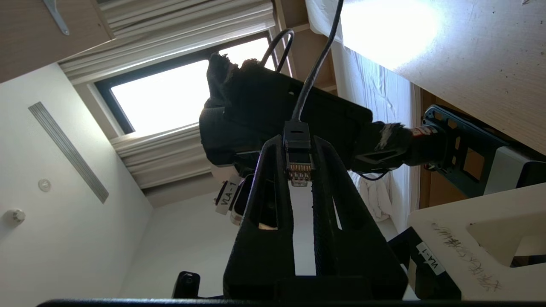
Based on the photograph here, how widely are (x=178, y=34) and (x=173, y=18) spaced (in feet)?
0.42

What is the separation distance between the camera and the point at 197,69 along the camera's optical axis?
280.4cm

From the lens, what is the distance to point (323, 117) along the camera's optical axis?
227mm

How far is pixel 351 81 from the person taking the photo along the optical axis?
2.17 metres

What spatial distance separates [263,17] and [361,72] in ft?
3.79

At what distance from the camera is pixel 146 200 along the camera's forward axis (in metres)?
3.17

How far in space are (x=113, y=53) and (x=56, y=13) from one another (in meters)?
1.97

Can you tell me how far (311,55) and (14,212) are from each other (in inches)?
98.88

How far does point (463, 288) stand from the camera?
0.26 meters

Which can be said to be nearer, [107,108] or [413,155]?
[413,155]

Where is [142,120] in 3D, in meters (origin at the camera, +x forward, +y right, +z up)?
(2.963, -1.432, 0.373)

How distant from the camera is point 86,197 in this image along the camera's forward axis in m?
2.30

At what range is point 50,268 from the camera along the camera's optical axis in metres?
1.86

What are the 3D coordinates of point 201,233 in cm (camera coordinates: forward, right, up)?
(278.5, -75.3, -78.9)

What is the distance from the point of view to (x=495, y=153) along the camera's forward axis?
47.3cm

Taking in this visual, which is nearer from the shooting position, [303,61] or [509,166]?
[509,166]

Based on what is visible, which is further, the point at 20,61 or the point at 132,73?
the point at 132,73
